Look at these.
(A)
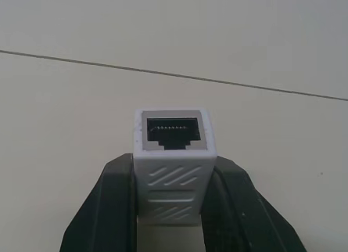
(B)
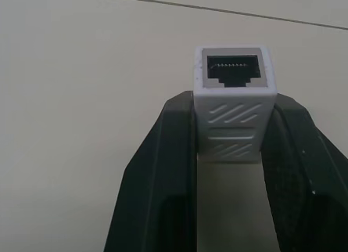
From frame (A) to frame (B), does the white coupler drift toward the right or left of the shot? Right
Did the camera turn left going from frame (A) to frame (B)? Yes
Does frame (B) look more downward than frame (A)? Yes
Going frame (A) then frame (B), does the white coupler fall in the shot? No
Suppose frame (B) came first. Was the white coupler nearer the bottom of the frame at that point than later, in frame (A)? No
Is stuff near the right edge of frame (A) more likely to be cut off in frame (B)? Yes
